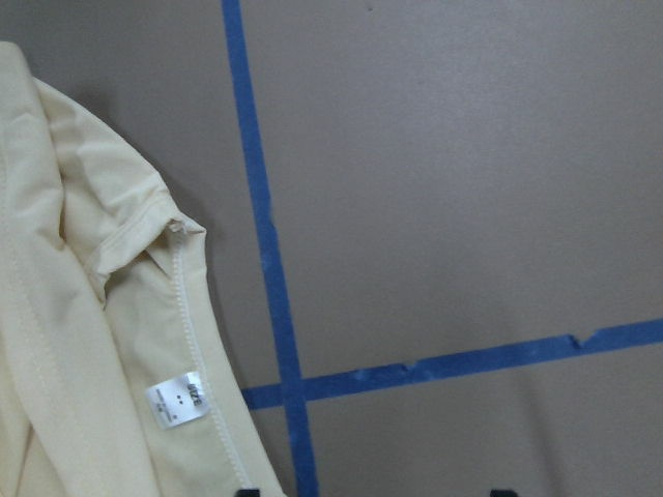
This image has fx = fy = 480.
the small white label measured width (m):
0.026
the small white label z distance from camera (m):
0.220
